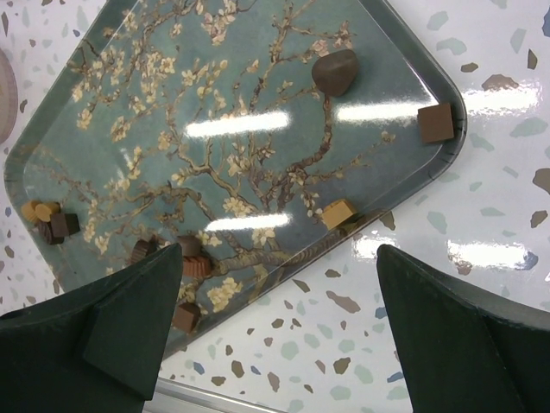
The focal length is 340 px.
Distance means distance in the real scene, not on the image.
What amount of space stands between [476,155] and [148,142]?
28.9 centimetres

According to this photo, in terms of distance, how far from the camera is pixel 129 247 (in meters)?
0.372

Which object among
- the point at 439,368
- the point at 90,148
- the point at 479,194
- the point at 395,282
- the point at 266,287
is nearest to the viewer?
the point at 439,368

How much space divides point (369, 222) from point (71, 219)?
334mm

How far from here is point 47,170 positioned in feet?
1.346

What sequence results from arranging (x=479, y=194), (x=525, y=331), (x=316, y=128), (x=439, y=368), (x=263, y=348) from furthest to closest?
(x=263, y=348)
(x=316, y=128)
(x=479, y=194)
(x=439, y=368)
(x=525, y=331)

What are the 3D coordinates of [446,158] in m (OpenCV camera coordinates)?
(0.118, -0.033, 0.229)

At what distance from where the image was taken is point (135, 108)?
1.120 ft

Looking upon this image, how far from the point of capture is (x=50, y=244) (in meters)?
0.411

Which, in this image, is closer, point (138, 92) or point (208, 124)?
point (208, 124)

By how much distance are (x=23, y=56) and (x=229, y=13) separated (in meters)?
0.284

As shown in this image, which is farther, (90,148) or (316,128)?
(90,148)

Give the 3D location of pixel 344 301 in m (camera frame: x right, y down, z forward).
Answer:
(0.059, 0.081, 0.289)

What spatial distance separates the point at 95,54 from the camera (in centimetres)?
35.3

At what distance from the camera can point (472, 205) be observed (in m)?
0.240

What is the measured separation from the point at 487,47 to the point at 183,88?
0.805 ft

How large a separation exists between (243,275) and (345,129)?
0.528 ft

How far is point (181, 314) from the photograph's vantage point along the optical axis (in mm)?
335

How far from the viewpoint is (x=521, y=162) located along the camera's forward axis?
225 mm

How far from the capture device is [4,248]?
0.477 metres

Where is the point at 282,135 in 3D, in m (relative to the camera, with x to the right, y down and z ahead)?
(0.007, -0.059, 0.284)

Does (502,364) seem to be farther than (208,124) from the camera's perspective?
No

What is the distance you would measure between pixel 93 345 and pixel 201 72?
27.4 cm
